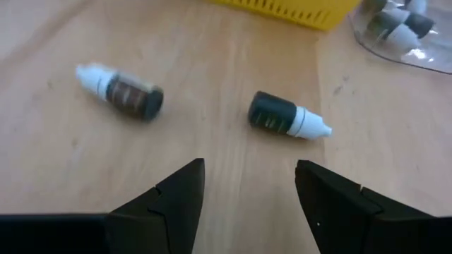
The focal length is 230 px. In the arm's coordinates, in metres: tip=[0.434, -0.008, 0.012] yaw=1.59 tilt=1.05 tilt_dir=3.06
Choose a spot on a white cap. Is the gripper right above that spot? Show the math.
White cap: at (309, 128)
Going straight down, the gripper lands at: (243, 177)
Offset right in the image: about 0.036 m
Offset up in the image: about 0.027 m
Image right, in the arm's axes = (cos(yaw), sin(yaw)) = (cos(1.59), sin(1.59)) = (-0.019, 1.000)
Image up, in the arm's axes = (-sin(yaw), cos(yaw)) = (-1.000, -0.019)
Move = offset right * image right + offset up * image up = 0.036 * (-0.019, 1.000) + 0.027 * (-1.000, -0.019) = (-0.028, 0.035) m
New position = tip + move = (0.434, -0.008) + (-0.028, 0.035) = (0.406, 0.027) m
Length of the move = sqrt((-0.028)^2 + 0.035^2) = 0.045 m
Lined up (within 0.02 m)? 0.045 >= 0.02, so no
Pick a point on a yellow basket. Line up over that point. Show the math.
Yellow basket: at (316, 13)
Going straight down, the gripper lands at: (243, 177)
Offset right in the image: about 0.065 m
Offset up in the image: about 0.152 m
Image right, in the arm's axes = (cos(yaw), sin(yaw)) = (cos(1.59), sin(1.59)) = (-0.019, 1.000)
Image up, in the arm's axes = (-sin(yaw), cos(yaw)) = (-1.000, -0.019)
Move = offset right * image right + offset up * image up = 0.065 * (-0.019, 1.000) + 0.152 * (-1.000, -0.019) = (-0.153, 0.062) m
New position = tip + move = (0.434, -0.008) + (-0.153, 0.062) = (0.281, 0.054) m
Length of the move = sqrt((-0.153)^2 + 0.062^2) = 0.165 m
Lined up already (within 0.02 m)? 0.165 >= 0.02, so no
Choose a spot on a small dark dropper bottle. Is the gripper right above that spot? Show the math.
Small dark dropper bottle: at (135, 97)
Going straight down, the gripper lands at: (243, 177)
Offset right in the image: about -0.059 m
Offset up in the image: about 0.028 m
Image right, in the arm's axes = (cos(yaw), sin(yaw)) = (cos(1.59), sin(1.59)) = (-0.019, 1.000)
Image up, in the arm's axes = (-sin(yaw), cos(yaw)) = (-1.000, -0.019)
Move = offset right * image right + offset up * image up = -0.059 * (-0.019, 1.000) + 0.028 * (-1.000, -0.019) = (-0.027, -0.060) m
New position = tip + move = (0.434, -0.008) + (-0.027, -0.060) = (0.407, -0.068) m
Length of the move = sqrt((-0.027)^2 + (-0.060)^2) = 0.066 m
Lined up (within 0.02 m)? 0.066 >= 0.02, so no
